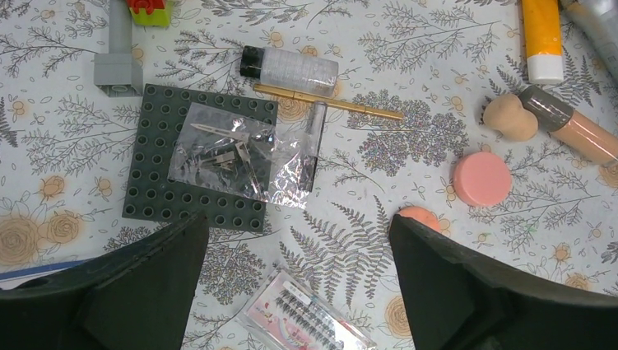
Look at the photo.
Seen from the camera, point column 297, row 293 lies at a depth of 319 millimetres.
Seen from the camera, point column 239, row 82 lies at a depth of 353 millimetres.
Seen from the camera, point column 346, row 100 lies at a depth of 365 millimetres.
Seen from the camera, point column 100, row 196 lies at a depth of 321 millimetres.
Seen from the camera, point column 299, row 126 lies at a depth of 354 millimetres.
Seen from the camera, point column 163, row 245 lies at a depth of 103 millimetres.
